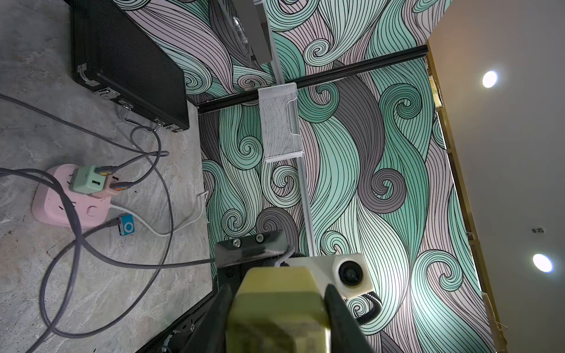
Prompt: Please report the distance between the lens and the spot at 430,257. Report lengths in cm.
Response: About 69.7 cm

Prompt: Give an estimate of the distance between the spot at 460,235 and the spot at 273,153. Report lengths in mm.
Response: About 712 mm

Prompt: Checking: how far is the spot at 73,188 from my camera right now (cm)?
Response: About 33.6 cm

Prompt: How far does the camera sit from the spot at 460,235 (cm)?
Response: About 68.7 cm

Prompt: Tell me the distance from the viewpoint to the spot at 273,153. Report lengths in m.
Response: About 0.761 m

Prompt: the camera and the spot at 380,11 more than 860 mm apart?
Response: No

